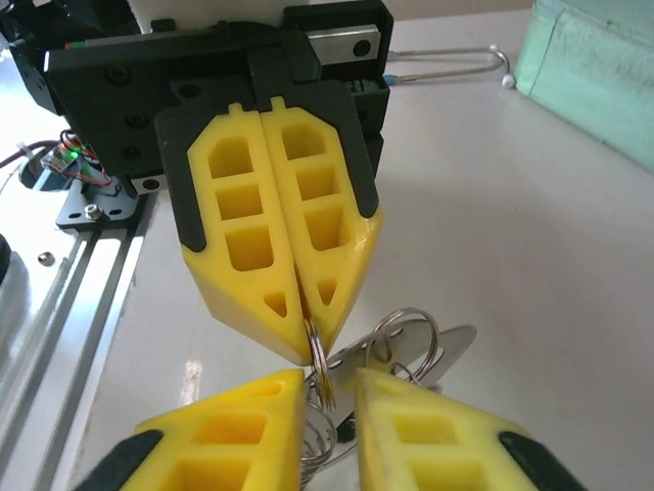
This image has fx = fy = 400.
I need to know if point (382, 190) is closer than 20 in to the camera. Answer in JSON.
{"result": true}

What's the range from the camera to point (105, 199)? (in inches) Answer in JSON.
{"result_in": 13.6}

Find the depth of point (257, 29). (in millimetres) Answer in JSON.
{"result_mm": 122}

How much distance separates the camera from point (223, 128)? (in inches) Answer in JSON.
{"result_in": 4.0}

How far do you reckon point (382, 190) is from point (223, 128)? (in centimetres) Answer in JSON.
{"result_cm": 25.0}

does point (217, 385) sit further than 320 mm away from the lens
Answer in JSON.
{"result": false}

